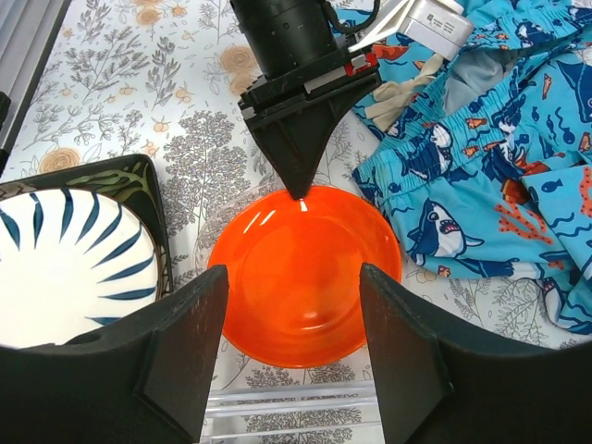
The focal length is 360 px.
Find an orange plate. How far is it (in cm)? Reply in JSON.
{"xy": [292, 254], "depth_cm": 29.8}
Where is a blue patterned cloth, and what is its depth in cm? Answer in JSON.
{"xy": [479, 187], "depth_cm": 28.8}
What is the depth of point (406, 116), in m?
0.328
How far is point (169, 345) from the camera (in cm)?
8.3
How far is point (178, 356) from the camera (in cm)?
8.9
